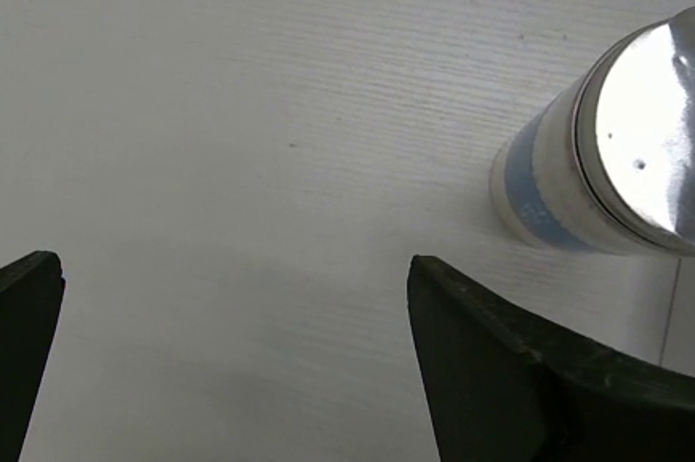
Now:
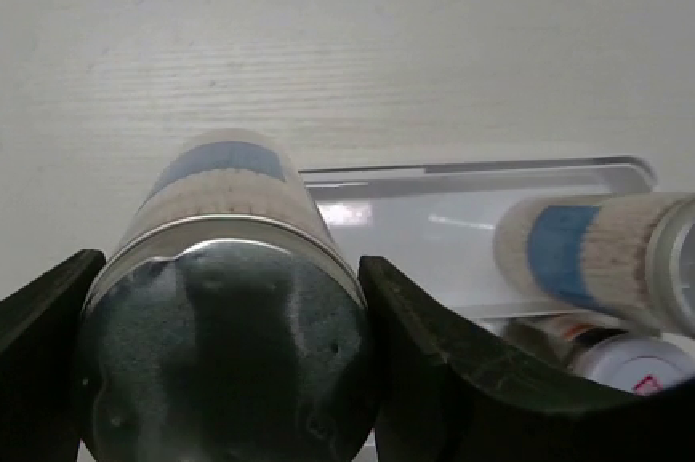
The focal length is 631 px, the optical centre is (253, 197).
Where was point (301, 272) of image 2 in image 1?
moved
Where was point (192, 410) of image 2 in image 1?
moved
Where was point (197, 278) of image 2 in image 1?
moved
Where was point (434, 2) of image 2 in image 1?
out of view
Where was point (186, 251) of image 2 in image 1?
moved
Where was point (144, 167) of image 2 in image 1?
hidden
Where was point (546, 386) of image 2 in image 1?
on the gripper
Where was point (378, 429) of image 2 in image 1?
on the gripper
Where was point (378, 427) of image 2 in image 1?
on the gripper
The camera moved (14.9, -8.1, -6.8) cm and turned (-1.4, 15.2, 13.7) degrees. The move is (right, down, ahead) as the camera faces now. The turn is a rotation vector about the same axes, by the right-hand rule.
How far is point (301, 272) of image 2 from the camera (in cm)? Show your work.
Match in image 1: it moved, so can't triangulate
Depth by eye ≈ 10.9 cm
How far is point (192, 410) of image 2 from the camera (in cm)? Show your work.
Match in image 1: it moved, so can't triangulate
Depth by eye ≈ 11.1 cm
